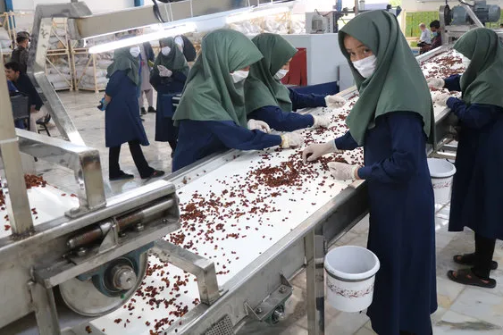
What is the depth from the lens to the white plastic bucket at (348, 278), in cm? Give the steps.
Edge pixels: (351, 245), (351, 312)
Real size across the view ≈ 26.1 cm
Size in pixels = 312 − 245 = 67 px
Focal length ≈ 440 px
Depth = focal length × real size / size in pixels = 440 × 26.1 / 67 = 171.4 cm
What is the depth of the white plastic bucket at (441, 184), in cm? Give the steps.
Edge pixels: (436, 158), (444, 204)
Real size across the view ≈ 27.7 cm
Size in pixels = √((444 − 436)² + (204 − 158)²) = 47 px
Depth = focal length × real size / size in pixels = 440 × 27.7 / 47 = 259.3 cm
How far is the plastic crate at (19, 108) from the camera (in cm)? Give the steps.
Edge pixels: (19, 94), (19, 119)
Real size across the view ≈ 27.2 cm
Size in pixels = 119 − 94 = 25 px
Depth = focal length × real size / size in pixels = 440 × 27.2 / 25 = 478.7 cm
